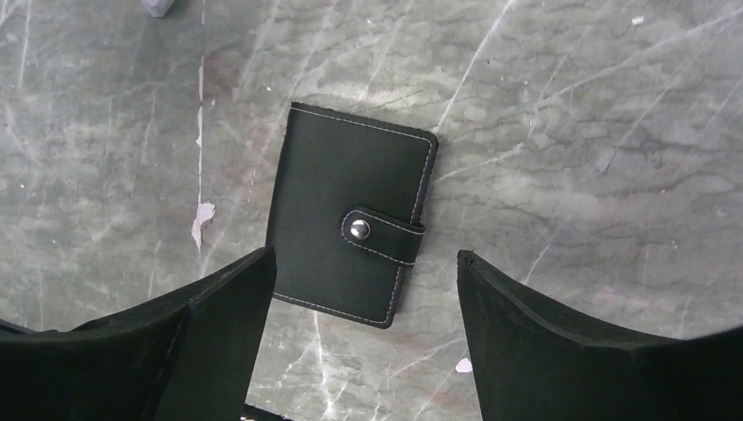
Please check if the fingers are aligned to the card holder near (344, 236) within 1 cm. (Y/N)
N
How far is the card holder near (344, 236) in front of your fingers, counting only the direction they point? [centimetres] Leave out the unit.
3.0
